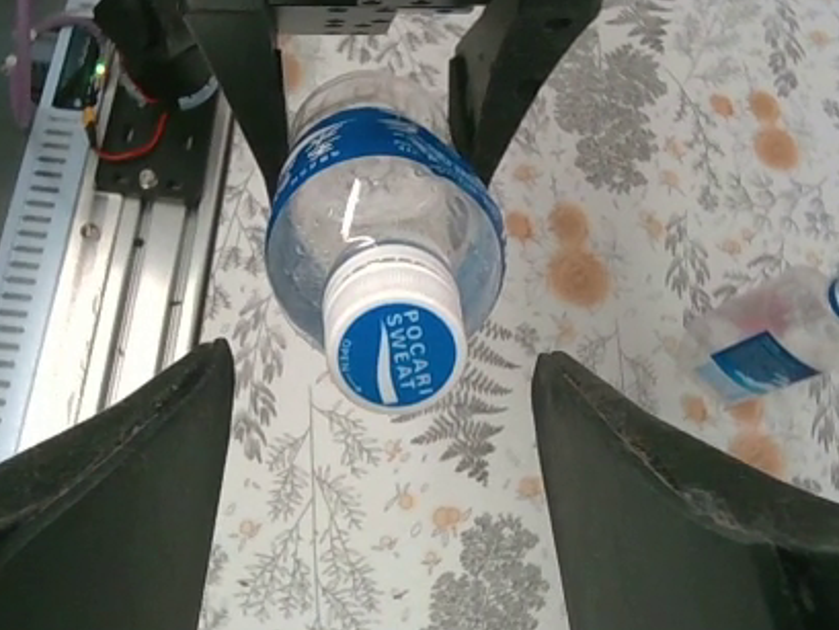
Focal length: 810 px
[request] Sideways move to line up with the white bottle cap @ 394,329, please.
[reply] Right: 0.1 inches.
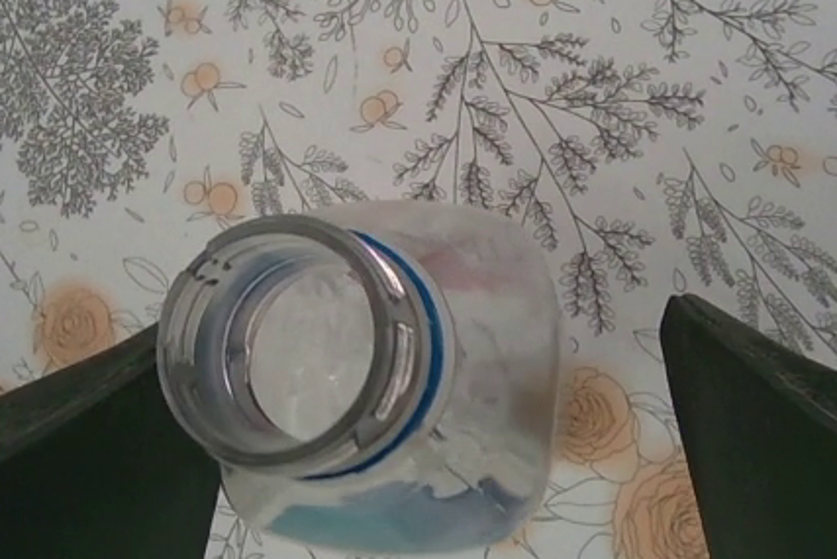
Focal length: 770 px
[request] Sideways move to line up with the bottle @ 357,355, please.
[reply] Left: 0.4 inches.
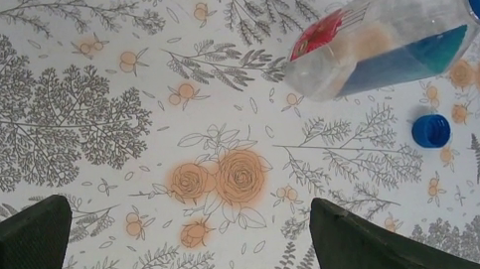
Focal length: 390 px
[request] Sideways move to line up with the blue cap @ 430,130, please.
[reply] Right: 8.7 inches.
